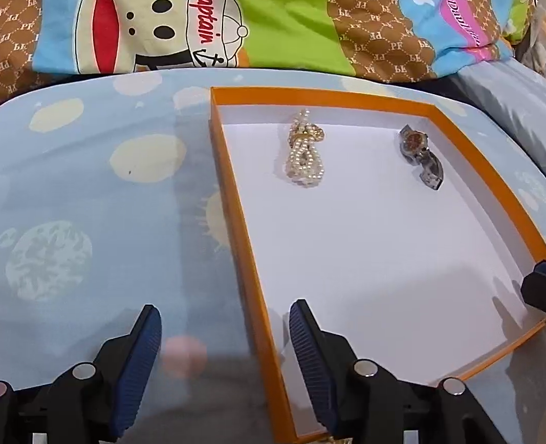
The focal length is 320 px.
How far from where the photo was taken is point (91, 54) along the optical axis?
285 mm

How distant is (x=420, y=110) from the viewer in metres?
0.257

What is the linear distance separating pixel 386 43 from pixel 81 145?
1.334 ft

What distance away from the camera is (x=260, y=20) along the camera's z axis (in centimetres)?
35.6

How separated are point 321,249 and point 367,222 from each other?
3.8cm

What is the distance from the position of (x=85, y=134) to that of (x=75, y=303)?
137 mm

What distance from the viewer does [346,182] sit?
20.2cm

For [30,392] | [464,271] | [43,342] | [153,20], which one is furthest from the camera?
[153,20]

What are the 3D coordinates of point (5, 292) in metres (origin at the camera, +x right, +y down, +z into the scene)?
(-0.131, 0.036, 0.111)

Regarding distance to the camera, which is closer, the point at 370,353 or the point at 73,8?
the point at 370,353

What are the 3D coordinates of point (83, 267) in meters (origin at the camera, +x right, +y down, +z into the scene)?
(-0.091, 0.022, 0.132)

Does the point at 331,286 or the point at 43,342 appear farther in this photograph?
the point at 331,286

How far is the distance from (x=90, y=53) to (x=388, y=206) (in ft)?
1.149

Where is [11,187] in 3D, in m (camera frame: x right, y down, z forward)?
(-0.170, -0.024, 0.153)

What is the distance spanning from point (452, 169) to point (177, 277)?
0.784 feet

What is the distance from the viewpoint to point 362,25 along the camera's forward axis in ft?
1.233

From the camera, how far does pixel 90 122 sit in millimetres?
207

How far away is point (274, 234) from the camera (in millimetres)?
164

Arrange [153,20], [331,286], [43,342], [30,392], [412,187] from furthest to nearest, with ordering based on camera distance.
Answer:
[153,20]
[412,187]
[331,286]
[43,342]
[30,392]

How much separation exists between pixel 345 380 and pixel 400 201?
151 millimetres

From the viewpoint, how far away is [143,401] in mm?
101

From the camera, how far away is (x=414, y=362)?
12.8 cm

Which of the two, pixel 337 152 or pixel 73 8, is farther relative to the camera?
pixel 73 8
